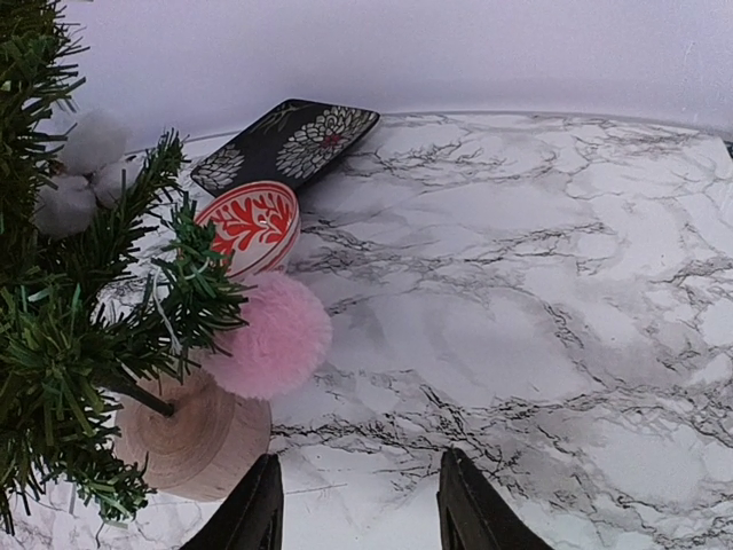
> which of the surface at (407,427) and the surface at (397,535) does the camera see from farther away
surface at (407,427)
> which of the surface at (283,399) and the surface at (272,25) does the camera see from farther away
surface at (272,25)
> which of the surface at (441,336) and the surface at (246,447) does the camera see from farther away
surface at (441,336)
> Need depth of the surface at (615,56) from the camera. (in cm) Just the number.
33.2
